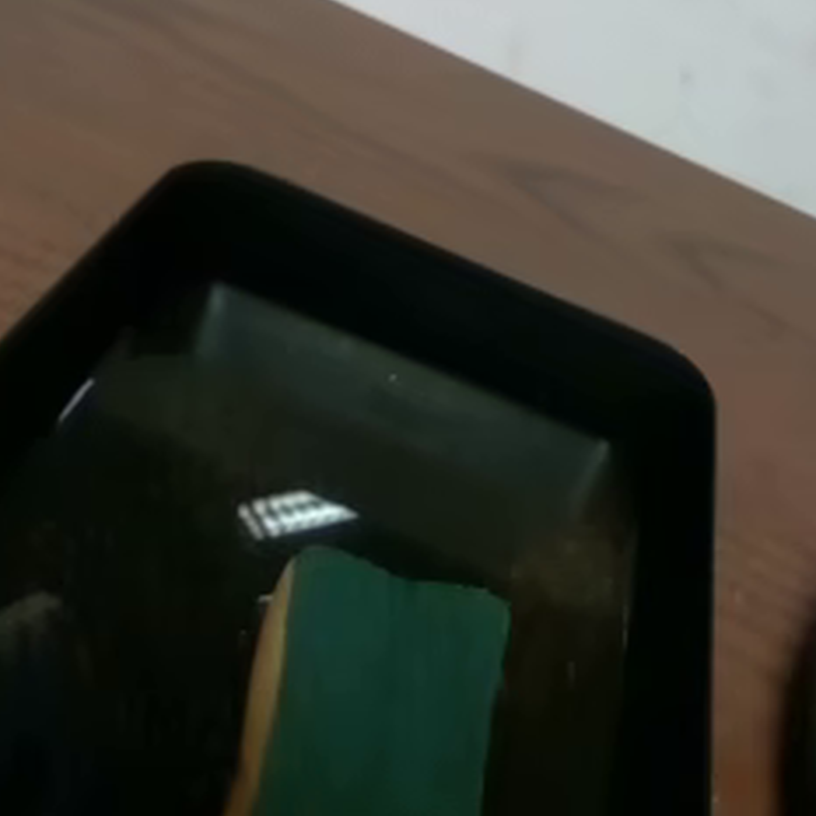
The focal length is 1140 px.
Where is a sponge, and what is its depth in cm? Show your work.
Location: (351, 810)
Edge pixels: (245, 712), (480, 769)
Span in the image = sqrt((480 - 245)^2 + (769 - 712)^2) = 242 px
Real span: about 5.0 cm
Depth = focal length * real span / span in the image = 1140 * 5.0 / 242 = 23.6 cm
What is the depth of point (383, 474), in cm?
33.8
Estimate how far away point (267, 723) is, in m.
0.230
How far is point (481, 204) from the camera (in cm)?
50.2
